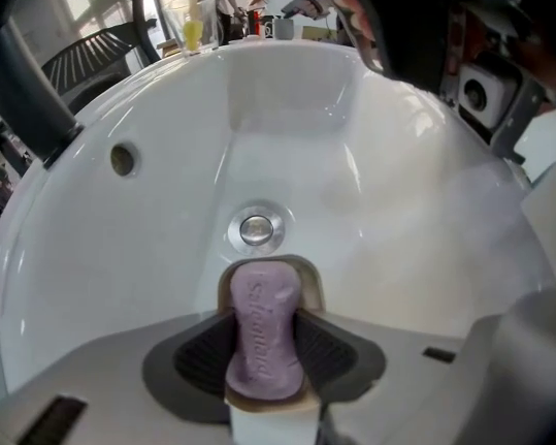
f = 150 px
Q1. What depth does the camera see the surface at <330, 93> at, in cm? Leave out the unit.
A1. 16.8

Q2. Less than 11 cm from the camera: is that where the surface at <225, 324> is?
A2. yep

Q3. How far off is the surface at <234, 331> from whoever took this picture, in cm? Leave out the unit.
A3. 8.3

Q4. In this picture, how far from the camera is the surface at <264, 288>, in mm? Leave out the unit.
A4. 83

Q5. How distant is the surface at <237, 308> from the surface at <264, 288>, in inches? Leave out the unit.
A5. 0.9

